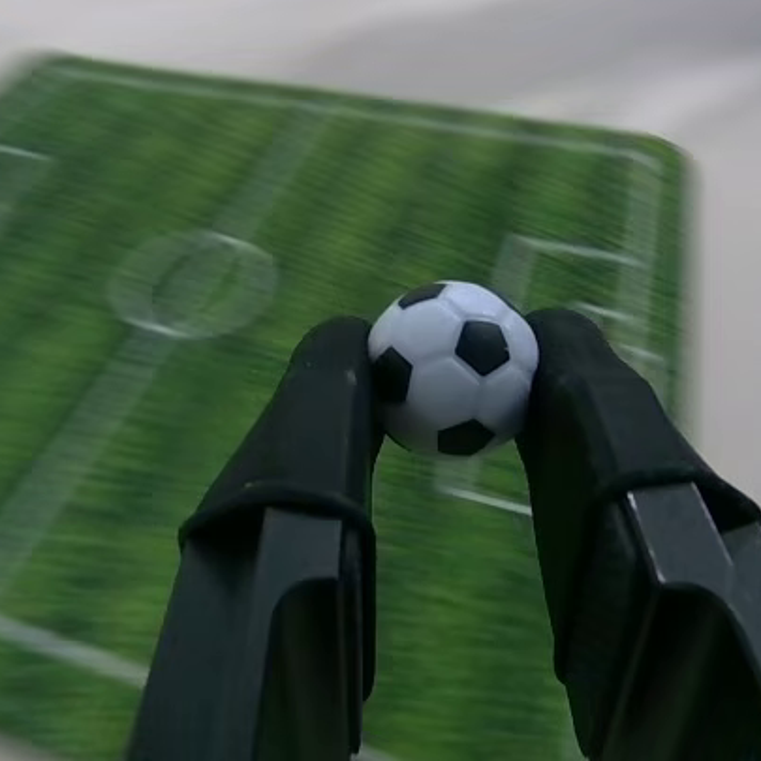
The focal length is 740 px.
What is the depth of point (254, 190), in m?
0.216
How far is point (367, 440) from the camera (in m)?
0.073
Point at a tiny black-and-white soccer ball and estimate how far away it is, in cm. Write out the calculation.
Pixel: (448, 365)
Endpoints: (441, 284), (472, 454)
Size in pixels = √((472 − 441)² + (454 − 284)²) = 173 px
True size ≈ 2.1 cm
Depth = focal length × true size / size in pixels = 740 × 2.1 / 173 = 9.0 cm
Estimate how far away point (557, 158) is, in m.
0.219
